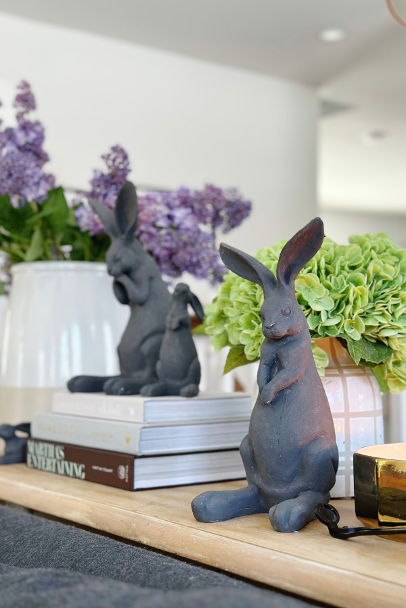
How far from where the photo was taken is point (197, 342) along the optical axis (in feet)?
7.65

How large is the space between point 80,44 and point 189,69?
26.2 inches

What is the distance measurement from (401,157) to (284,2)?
319 cm

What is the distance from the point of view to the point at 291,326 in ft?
2.05

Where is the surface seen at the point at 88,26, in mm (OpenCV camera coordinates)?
(-594, -1451, 3295)

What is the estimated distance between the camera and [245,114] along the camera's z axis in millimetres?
3875

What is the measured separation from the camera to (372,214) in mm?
8664

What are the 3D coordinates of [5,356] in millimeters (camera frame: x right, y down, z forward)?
(-367, 98, 1176)

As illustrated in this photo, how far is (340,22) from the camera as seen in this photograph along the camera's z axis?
3.27 metres

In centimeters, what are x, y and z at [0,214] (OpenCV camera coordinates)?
(-38, -17, 117)

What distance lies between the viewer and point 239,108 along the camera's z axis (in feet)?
12.6

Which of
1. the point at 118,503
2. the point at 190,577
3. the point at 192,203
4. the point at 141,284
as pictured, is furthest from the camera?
the point at 192,203

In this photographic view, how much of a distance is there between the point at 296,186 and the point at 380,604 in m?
3.75

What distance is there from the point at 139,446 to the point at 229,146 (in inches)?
126

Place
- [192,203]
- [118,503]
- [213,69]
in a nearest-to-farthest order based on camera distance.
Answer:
1. [118,503]
2. [192,203]
3. [213,69]

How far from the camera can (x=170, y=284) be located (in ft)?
3.88

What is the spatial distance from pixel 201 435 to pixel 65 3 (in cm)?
284

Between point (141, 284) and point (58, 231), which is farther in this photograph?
point (58, 231)

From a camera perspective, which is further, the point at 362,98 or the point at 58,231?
the point at 362,98

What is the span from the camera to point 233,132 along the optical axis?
12.5 ft

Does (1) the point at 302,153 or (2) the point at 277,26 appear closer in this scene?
(2) the point at 277,26

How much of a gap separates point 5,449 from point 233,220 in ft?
1.91

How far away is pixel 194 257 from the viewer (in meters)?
1.16
